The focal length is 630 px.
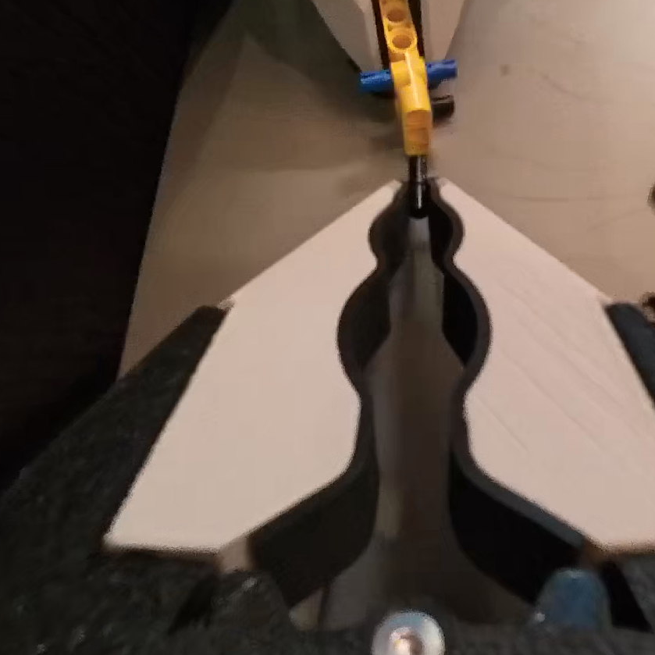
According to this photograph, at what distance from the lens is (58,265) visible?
163 mm

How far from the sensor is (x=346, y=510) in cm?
7.3

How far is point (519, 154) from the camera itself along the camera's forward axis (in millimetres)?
156

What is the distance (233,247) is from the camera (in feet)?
0.570

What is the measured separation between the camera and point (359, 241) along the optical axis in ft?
0.364

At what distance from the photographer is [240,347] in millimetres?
92

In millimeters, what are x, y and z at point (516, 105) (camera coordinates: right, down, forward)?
(52, -61, 159)

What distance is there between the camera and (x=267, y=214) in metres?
0.173

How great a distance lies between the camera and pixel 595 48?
0.510 ft

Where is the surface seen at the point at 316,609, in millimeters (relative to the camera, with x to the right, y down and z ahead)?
(-1, 60, 148)

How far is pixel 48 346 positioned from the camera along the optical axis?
6.49 inches

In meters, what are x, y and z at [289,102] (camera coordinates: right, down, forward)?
(-0.010, -0.066, 0.178)
